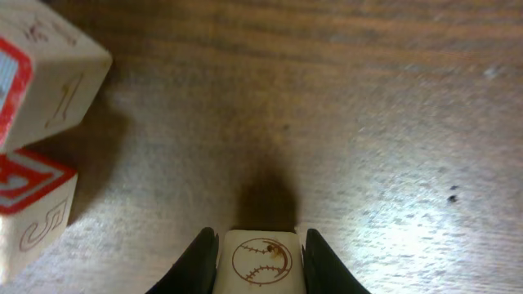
Tell me which way, left or right, the TCP should go for the pale wooden block near (37, 180).
Answer:
left
Distance of the pale wooden block near (37, 180) from the lens, in centimeters? Just the number.
Answer:
8.9
Figure out if the end effector must move up or down in its own image frame to point at the pale wooden block near (37, 180).
Answer:
up
